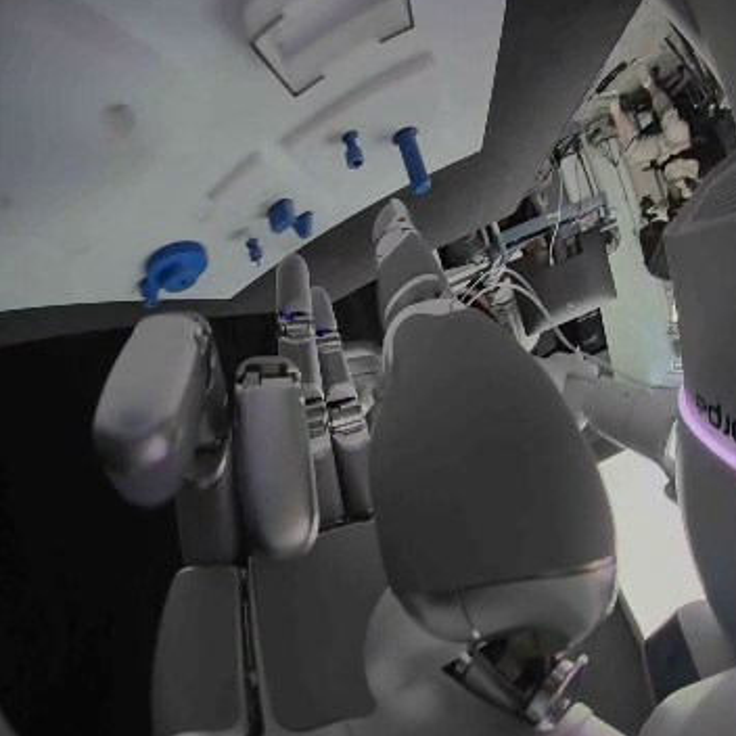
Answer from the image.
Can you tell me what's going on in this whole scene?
A grey robotic hand with jointed fingers is held near a pale surface that has several blue parts on it. In the background on the right is a cluttered room with cables and equipment. Part of a pale robot body with a glowing purple strip shows at the right edge.
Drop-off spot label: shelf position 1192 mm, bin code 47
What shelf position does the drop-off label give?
1192 mm
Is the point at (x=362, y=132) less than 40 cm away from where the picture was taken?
Yes.
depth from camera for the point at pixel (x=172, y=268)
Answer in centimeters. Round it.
22 cm, roughly.
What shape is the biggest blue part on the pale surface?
Round, like a thick disc
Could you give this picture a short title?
Robot hand beside a white board
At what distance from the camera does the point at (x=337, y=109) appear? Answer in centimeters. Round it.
Roughly 16 cm from the viewpoint.
